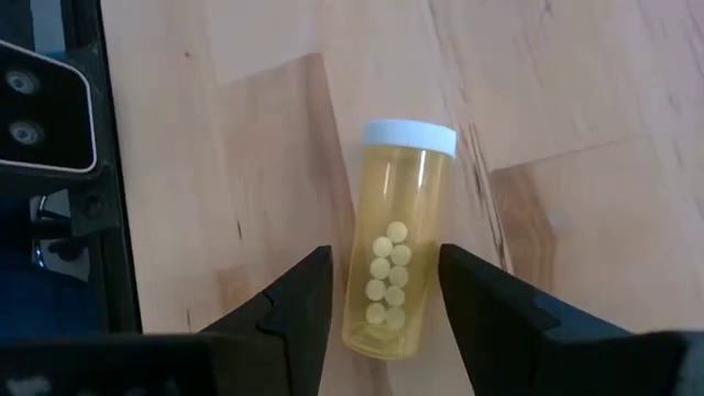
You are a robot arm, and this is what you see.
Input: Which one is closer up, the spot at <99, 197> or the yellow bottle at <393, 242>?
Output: the yellow bottle at <393, 242>
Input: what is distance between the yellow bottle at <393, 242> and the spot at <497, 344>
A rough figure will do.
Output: 0.05 metres
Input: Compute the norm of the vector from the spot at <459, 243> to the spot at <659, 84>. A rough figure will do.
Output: 0.07 metres
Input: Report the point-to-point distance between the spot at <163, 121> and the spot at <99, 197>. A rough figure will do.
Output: 0.04 metres
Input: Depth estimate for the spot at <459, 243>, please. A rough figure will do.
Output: 0.11 metres
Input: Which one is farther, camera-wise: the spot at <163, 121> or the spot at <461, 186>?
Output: the spot at <163, 121>
